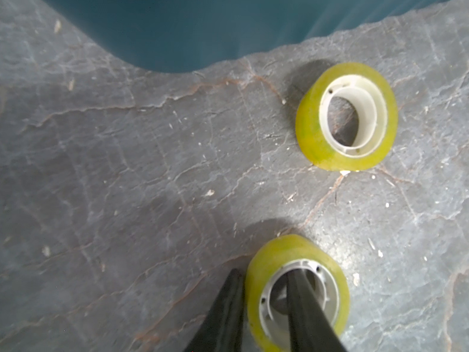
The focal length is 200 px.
Edge to edge, the tape roll seen at (352, 81) spans 4.8 cm.
Along the camera's viewing axis, the tape roll seen at (352, 81) is 9.5 cm out.
